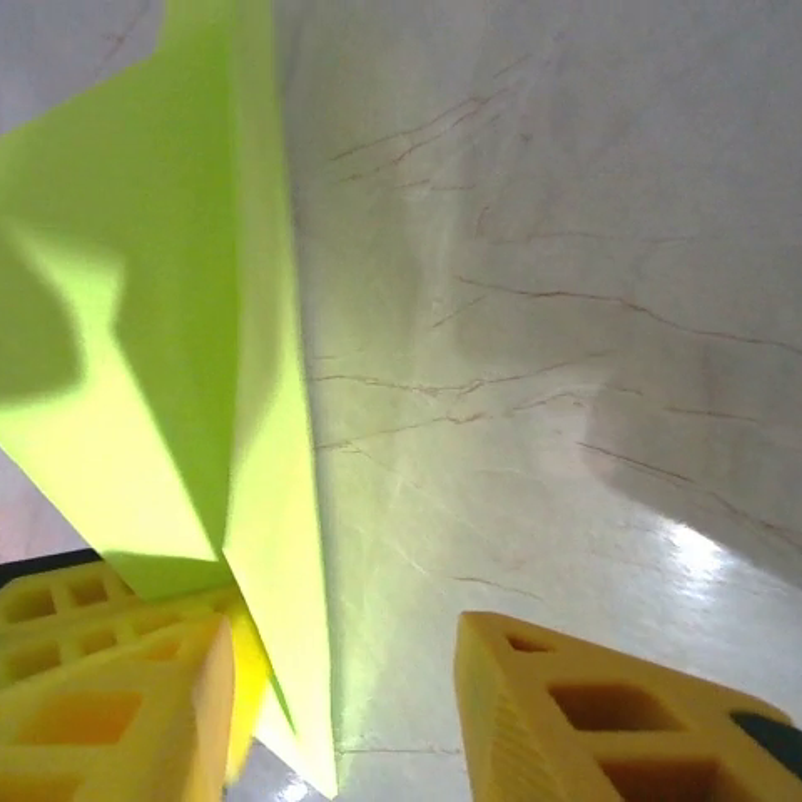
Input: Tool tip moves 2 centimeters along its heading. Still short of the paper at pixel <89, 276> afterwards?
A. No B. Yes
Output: B.
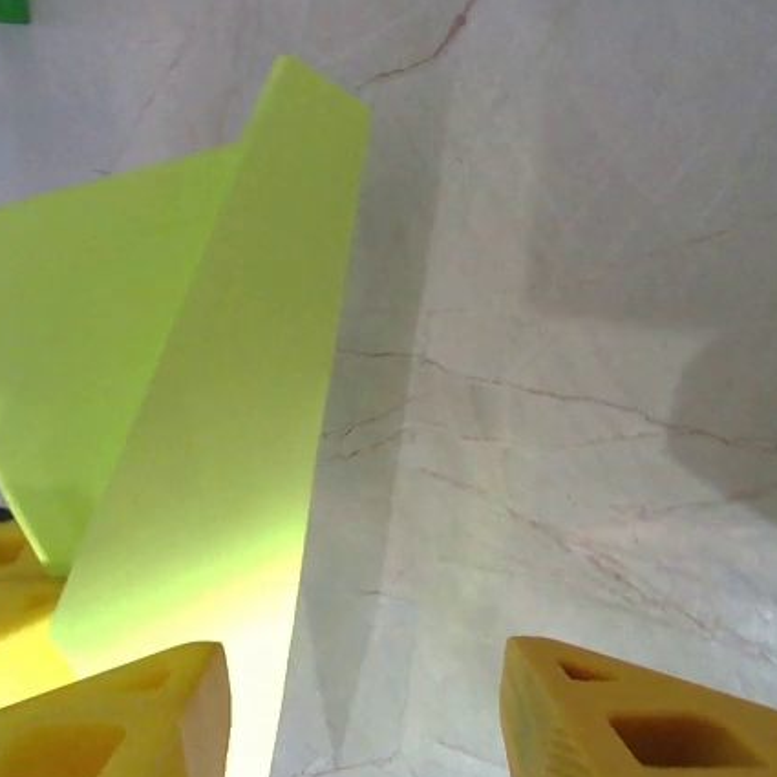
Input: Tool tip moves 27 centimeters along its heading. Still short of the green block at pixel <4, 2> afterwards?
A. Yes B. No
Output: B.
